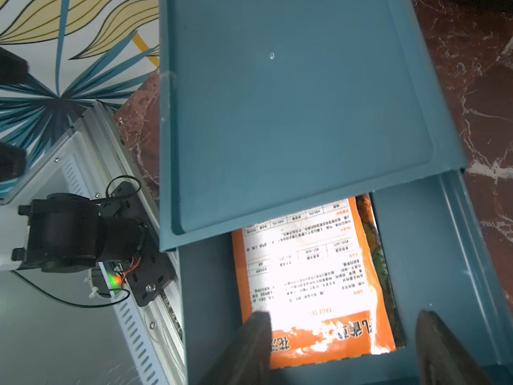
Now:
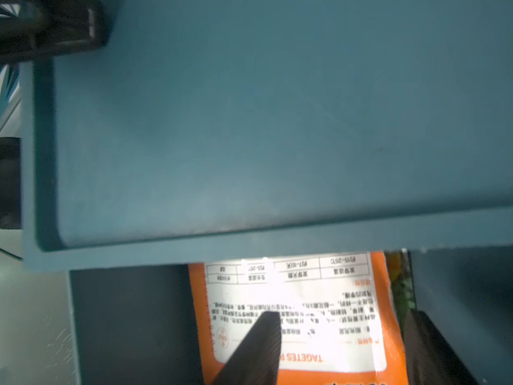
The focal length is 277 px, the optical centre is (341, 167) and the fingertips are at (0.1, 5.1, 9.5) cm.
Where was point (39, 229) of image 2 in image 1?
[172, 225]
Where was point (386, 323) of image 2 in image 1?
[369, 275]
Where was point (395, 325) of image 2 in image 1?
[375, 276]
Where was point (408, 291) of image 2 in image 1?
[381, 257]
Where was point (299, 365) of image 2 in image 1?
[317, 317]
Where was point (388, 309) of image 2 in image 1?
[369, 267]
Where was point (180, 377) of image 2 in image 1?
[229, 328]
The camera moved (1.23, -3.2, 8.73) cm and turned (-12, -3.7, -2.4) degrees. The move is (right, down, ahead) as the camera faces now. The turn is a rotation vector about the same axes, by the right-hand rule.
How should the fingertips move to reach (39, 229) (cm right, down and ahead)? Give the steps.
Match in image 1: (172, 225)
Lens distortion: small
Without the rotation = (172, 225) rotated by (12, 3.7, 2.4) degrees = (198, 159)
Shift in x = 198 - 39 = 159 px
Pixels from centre = 198 - 341 = -143 px
Depth = (focal length * move right - pixels from centre * move ahead) / shift = (277 * 1.23 - (-143) * 8.73) / 159 = (340.71 - (-1248.39)) / 159 = 1589.1 / 159 = 10.0 cm
Right of the camera ≈ -11.0 cm
Down from the camera ≈ 2.1 cm
From the fingertips = (right, down, depth) - fingertips = (-11.0, 2.1, 10.0) - (0.1, 5.1, 9.5) = (-11.1, -3.0, 0.5) cm
Between the fingers? no
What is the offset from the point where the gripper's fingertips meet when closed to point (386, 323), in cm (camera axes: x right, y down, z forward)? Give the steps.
Match in image 1: (369, 275)
Lens distortion: small
Without the rotation = (369, 275) rotated by (12, 3.7, 2.4) degrees = (382, 214)
Shift in y = 214 - 323 = -109 px
Pixels from centre = 214 - 167 = 47 px
Depth = (focal length * move down - pixels from centre * move ahead) / shift = (277 * (-3.2) - 47 * 8.73) / (-109) = (-886.4 - 410.31) / (-109) = -1296.71 / (-109) = 11.9 cm
Right of the camera ≈ 1.9 cm
Down from the camera ≈ 6.3 cm
From the fingertips = (right, down, depth) - fingertips = (1.9, 6.3, 11.9) - (0.1, 5.1, 9.5) = (1.8, 1.2, 2.4) cm
Between the fingers? no
